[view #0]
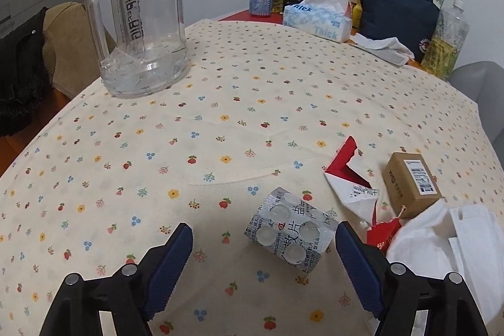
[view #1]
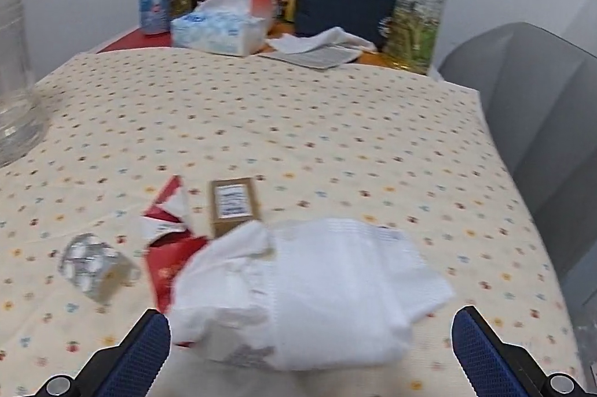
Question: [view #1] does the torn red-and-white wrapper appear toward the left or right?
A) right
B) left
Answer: B

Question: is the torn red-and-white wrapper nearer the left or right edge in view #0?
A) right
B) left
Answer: A

